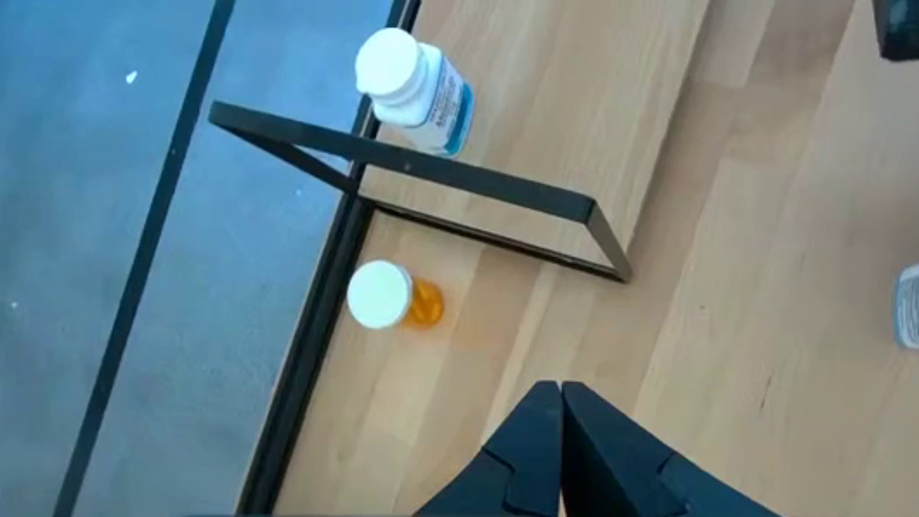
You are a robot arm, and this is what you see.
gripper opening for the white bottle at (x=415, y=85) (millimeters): 50
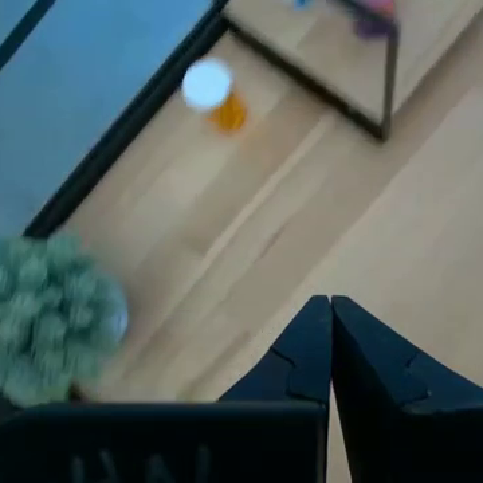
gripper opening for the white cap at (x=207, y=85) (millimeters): 44
